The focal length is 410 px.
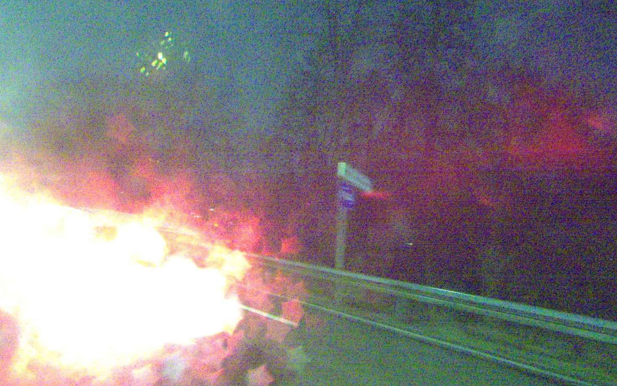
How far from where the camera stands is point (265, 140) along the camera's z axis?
25.1 meters

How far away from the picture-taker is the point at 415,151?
70.3ft

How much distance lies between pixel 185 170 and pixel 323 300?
1496 centimetres

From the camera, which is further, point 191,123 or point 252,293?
point 191,123

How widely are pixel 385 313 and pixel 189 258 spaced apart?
662cm

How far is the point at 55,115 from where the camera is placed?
4004cm

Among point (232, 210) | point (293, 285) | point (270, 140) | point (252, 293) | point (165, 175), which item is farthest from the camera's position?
point (232, 210)

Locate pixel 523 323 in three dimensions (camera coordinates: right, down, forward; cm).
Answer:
(341, 199, 660)

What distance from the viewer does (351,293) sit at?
10.5 m

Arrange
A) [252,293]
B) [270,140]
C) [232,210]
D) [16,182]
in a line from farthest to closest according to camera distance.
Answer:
[16,182] > [232,210] > [270,140] > [252,293]

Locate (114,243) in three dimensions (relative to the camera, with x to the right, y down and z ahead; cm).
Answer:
(-166, 41, 339)

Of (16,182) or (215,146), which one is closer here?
(215,146)

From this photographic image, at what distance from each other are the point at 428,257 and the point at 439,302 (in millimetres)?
20781

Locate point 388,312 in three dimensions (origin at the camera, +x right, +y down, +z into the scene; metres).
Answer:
(1.83, 2.64, 9.39)

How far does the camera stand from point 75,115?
3727 cm

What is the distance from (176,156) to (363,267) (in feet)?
48.6

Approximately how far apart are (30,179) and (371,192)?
45.3 meters

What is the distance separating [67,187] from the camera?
3742 centimetres

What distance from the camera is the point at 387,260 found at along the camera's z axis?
21.1m

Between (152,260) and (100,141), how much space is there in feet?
92.8

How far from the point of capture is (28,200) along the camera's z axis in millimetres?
39737

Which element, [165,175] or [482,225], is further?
[165,175]

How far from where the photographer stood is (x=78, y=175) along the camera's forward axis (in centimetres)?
4219
